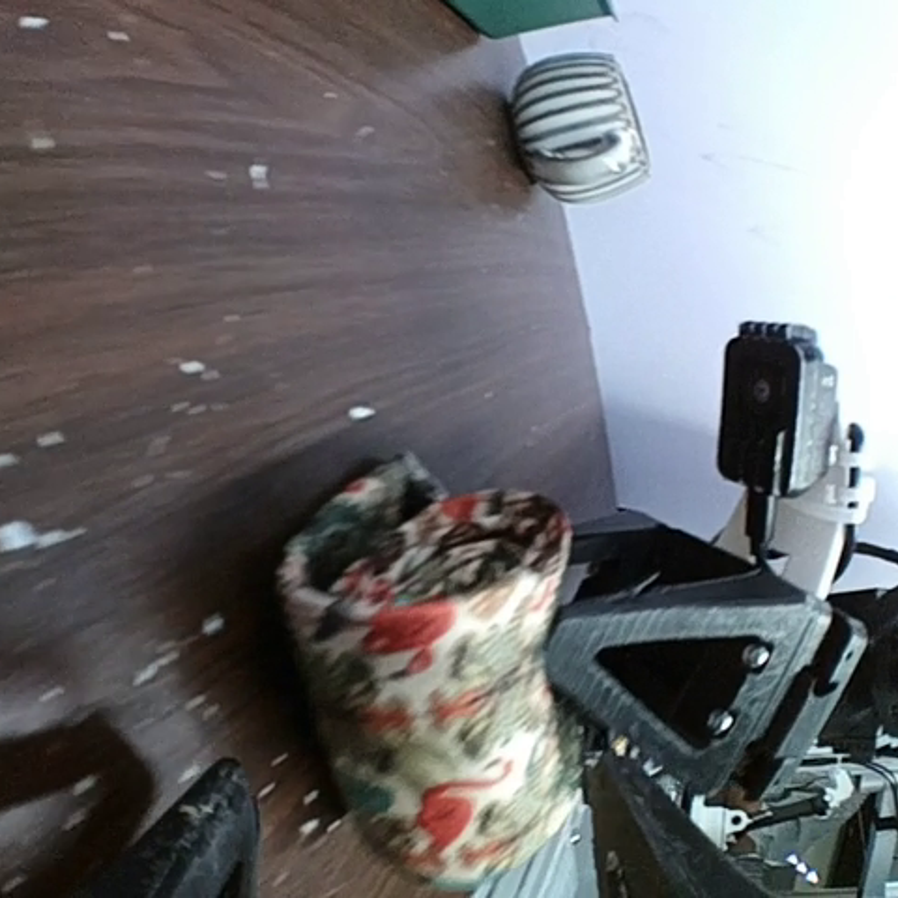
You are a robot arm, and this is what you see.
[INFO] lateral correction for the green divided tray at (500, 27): Right.
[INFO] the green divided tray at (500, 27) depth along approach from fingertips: 33.1 centimetres.
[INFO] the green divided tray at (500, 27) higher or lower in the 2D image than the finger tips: Higher.
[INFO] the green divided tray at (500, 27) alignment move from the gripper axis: Right by 4.2 centimetres, up by 19.4 centimetres.
